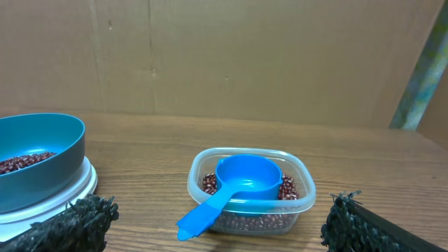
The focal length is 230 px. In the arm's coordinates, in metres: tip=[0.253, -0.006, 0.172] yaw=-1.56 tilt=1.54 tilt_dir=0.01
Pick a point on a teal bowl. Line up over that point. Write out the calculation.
Teal bowl: pixel (35, 133)
Where the gripper would land: below the picture
Offset right in the picture ≈ -0.294 m
Offset up in the picture ≈ 0.245 m
Picture right, in the arm's axes = (cos(yaw), sin(yaw)) = (cos(-1.56), sin(-1.56)) = (0.011, -1.000)
Picture up, in the arm's axes = (-sin(yaw), cos(yaw)) = (1.000, 0.011)
Move = offset right · picture right + offset up · picture up = -0.294 · (0.011, -1.000) + 0.245 · (1.000, 0.011) = (0.242, 0.297) m
Target = tip + move = (0.253, -0.006) + (0.242, 0.297) = (0.495, 0.291) m
Distance to move = √(0.242² + 0.297²) = 0.383 m
Lined up before moving (within 0.02 m)? 0.383 ≥ 0.02, so no
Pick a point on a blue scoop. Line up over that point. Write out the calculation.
Blue scoop: pixel (248, 172)
Where the gripper would land: below the picture
Offset right in the picture ≈ 0.045 m
Offset up in the picture ≈ 0.203 m
Picture right, in the arm's axes = (cos(yaw), sin(yaw)) = (cos(-1.56), sin(-1.56)) = (0.011, -1.000)
Picture up, in the arm's axes = (-sin(yaw), cos(yaw)) = (1.000, 0.011)
Move = offset right · picture right + offset up · picture up = 0.045 · (0.011, -1.000) + 0.203 · (1.000, 0.011) = (0.203, -0.043) m
Target = tip + move = (0.253, -0.006) + (0.203, -0.043) = (0.456, -0.049) m
Distance to move = √(0.203² + (-0.043)²) = 0.208 m
Lined up before moving (within 0.02 m)? 0.208 ≥ 0.02, so no
